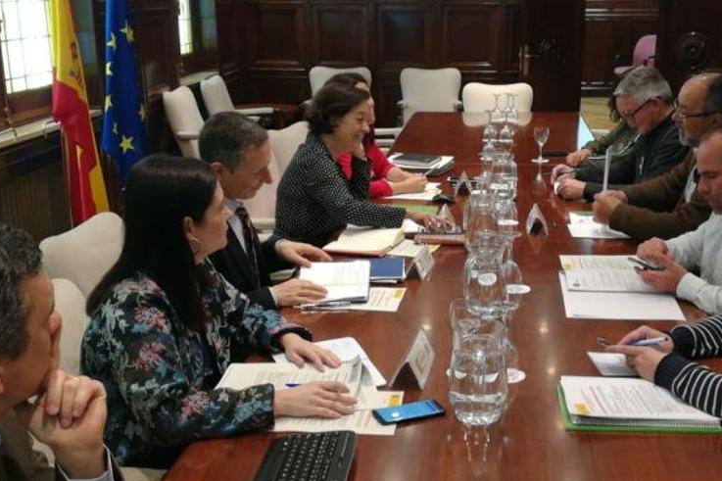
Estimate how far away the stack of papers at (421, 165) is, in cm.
435.9
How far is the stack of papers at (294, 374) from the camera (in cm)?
183.8
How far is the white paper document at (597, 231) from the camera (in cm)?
314.6
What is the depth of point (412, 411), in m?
1.71
